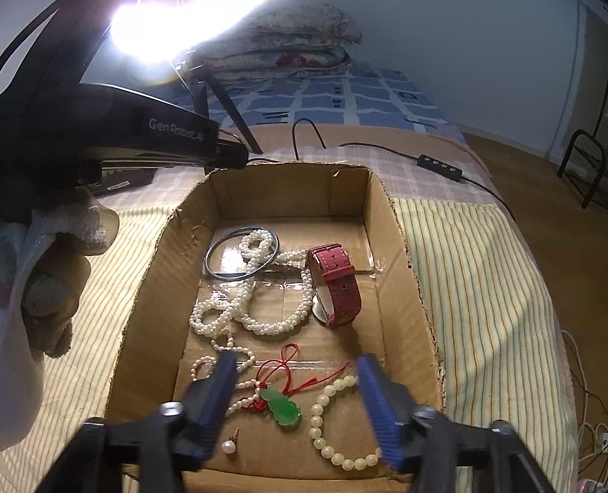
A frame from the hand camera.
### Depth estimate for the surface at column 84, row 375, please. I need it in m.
0.175

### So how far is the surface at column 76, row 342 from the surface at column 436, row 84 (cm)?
179.9

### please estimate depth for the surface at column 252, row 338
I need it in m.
0.199

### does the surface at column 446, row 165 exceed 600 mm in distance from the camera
Nope.

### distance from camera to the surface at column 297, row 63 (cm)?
91.1

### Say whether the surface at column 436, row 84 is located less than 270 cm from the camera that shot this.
Yep.

